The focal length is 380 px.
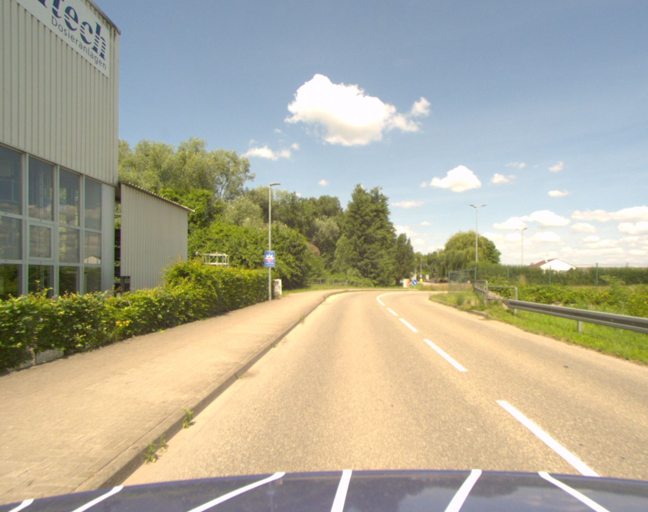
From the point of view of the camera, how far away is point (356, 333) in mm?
11110

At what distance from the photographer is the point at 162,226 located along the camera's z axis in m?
15.6

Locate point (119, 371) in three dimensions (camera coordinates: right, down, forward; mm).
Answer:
(-3183, 1825, 6141)

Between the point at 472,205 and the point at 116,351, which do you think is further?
the point at 472,205

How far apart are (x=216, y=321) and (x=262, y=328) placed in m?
1.95

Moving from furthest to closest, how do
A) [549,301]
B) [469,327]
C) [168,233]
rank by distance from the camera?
[549,301]
[168,233]
[469,327]

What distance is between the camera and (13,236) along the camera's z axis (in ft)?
36.7

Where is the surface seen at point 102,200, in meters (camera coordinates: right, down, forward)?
(-6.68, -1.66, 12.26)

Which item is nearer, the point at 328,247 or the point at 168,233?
the point at 168,233

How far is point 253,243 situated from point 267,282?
11527mm

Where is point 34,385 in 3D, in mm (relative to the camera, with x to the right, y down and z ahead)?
(-3862, 1747, 5312)

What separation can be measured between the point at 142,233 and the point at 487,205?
133 feet

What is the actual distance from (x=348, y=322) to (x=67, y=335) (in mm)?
8690

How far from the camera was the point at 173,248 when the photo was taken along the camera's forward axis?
54.4ft

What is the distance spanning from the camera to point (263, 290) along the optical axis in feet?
67.0

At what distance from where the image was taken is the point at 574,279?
35.5 meters

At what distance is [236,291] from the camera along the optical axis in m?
15.6

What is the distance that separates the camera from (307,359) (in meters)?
7.77

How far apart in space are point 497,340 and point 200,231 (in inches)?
1055

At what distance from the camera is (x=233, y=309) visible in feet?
50.1

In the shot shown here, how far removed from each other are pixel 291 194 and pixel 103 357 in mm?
69160

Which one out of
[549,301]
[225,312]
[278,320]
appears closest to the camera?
[278,320]

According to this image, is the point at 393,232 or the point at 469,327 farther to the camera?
the point at 393,232
